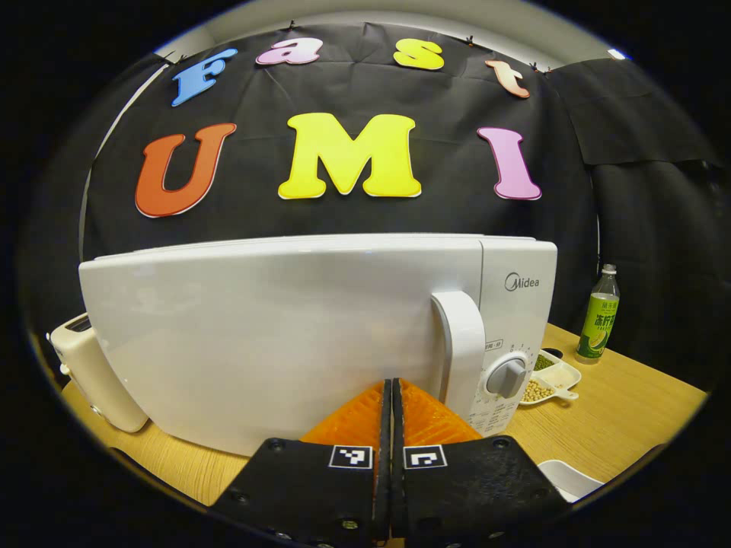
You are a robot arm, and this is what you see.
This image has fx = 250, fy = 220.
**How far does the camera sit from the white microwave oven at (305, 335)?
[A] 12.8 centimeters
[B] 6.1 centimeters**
[A]

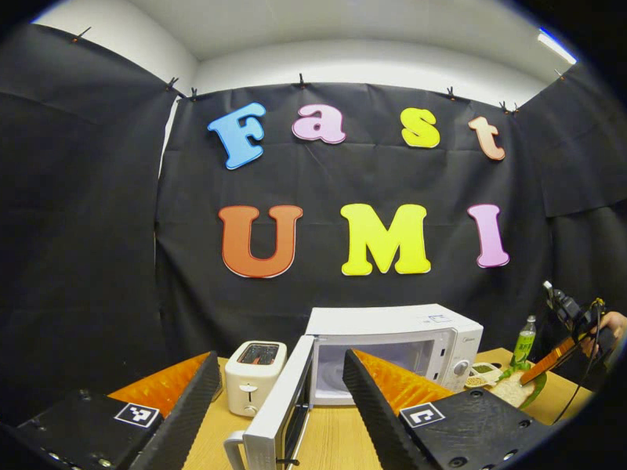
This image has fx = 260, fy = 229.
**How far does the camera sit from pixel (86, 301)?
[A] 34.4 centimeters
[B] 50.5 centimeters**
[B]

